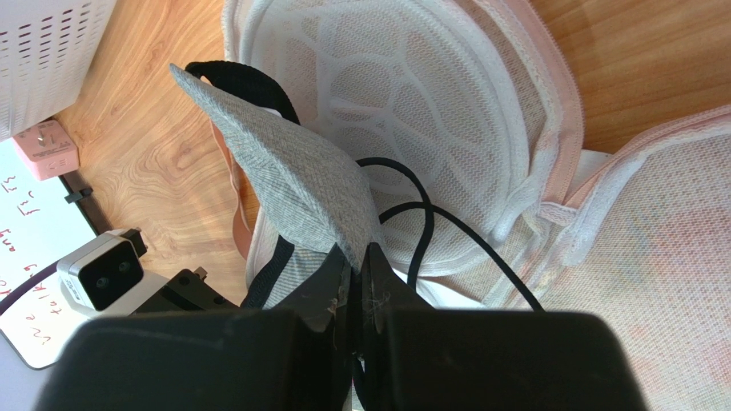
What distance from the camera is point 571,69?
0.422 ft

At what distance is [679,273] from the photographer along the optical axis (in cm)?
13.6

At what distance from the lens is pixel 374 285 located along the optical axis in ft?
0.31

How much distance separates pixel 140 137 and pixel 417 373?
1.452ft

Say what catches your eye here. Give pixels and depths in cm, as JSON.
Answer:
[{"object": "thin black strap", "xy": [429, 223], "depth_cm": 19.6}, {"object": "bra", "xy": [292, 172], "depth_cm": 12.8}, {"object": "open laundry bag", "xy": [549, 103], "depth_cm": 13.5}]

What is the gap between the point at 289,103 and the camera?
0.18 meters

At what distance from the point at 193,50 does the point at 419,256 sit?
21.5 cm

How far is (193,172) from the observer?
13.77 inches

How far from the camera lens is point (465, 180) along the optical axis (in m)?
0.17

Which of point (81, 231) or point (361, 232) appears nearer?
point (361, 232)

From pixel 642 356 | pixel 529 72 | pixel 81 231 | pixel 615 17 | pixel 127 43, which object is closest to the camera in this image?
pixel 615 17

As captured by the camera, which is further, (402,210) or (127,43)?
(127,43)

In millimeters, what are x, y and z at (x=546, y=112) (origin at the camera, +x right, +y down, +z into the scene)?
(70, -35, 138)

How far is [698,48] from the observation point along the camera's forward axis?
10.7cm

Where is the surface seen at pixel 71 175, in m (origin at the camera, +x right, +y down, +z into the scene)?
(-0.490, -0.049, 0.616)

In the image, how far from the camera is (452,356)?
0.104 ft

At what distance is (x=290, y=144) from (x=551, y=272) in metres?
0.13

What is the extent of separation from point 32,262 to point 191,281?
0.59 meters
